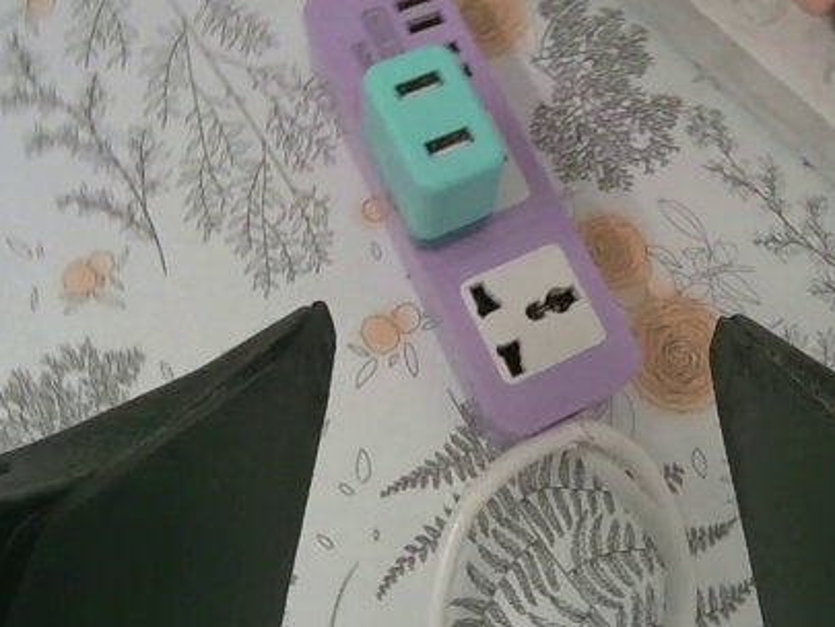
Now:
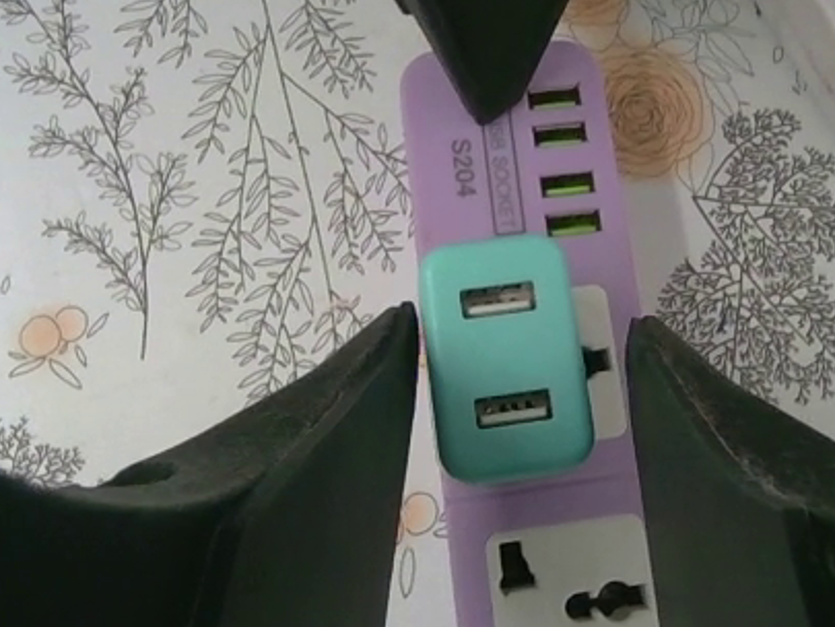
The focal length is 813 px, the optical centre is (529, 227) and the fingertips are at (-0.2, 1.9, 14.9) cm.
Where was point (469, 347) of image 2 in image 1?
[408, 115]
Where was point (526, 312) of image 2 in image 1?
[440, 87]
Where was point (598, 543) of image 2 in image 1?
[536, 268]
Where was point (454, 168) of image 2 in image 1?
[359, 62]
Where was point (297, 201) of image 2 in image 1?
[247, 134]
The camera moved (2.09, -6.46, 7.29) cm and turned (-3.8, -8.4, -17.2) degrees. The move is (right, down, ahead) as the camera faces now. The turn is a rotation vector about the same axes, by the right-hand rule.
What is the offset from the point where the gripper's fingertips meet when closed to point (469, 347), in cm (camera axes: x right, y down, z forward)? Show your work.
Match in image 1: (408, 115)
Lens distortion: small
With the camera's turn undone = (408, 115) rotated by (3.8, 8.4, 17.2) degrees = (572, 48)
Disparity in y = 48 − 347 = -299 px
Pixels from centre = 48 − 227 = -179 px
Depth = (focal length × move down − pixels from centre × move ahead) ÷ disparity = (813 × (-6.46) − (-179) × 7.29) ÷ (-299) = (-5251.98 − (-1304.91)) ÷ (-299) = -3947.07 ÷ (-299) = 13.2 cm
Right of the camera = (x − centre x) × depth ÷ focal length = (469 − 529) × 13.2 ÷ 813 = -1.0 cm
Down from the camera = (y − centre y) × depth ÷ focal length = (347 − 227) × 13.2 ÷ 813 = 1.9 cm
Offset = (right, down, depth) − fingertips = (-1.0, 1.9, 13.2) − (-0.2, 1.9, 14.9) = (-0.8, 0.0, -1.7) cm
Between the fingers? maybe
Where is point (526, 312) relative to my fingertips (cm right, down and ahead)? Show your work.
Match in image 1: (440, 87)
Lens distortion: small
With the camera's turn undone = (440, 87) rotated by (3.8, 8.4, 17.2) degrees = (611, 29)
Disparity in y = 29 − 312 = -283 px
Pixels from centre = 29 − 227 = -198 px
Depth = (focal length × move down − pixels from centre × move ahead) ÷ disparity = (813 × (-6.46) − (-198) × 7.29) ÷ (-283) = (-5251.98 − (-1443.42)) ÷ (-283) = -3808.56 ÷ (-283) = 13.5 cm
Right of the camera = (x − centre x) × depth ÷ focal length = (526 − 529) × 13.5 ÷ 813 = 0.0 cm
Down from the camera = (y − centre y) × depth ÷ focal length = (312 − 227) × 13.5 ÷ 813 = 1.4 cm
Offset = (right, down, depth) − fingertips = (0.0, 1.4, 13.5) − (-0.2, 1.9, 14.9) = (0.2, -0.5, -1.4) cm
Between the fingers? maybe
